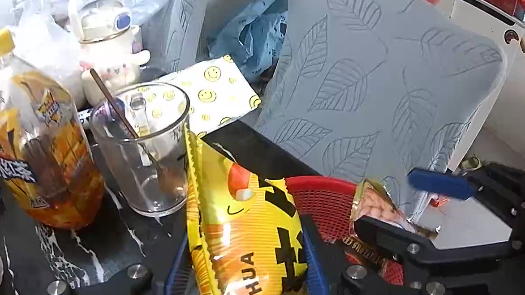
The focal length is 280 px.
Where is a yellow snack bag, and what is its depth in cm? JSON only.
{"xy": [243, 220], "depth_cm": 9.5}
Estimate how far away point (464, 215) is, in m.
1.133
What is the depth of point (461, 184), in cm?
14.6
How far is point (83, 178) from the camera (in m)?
0.220
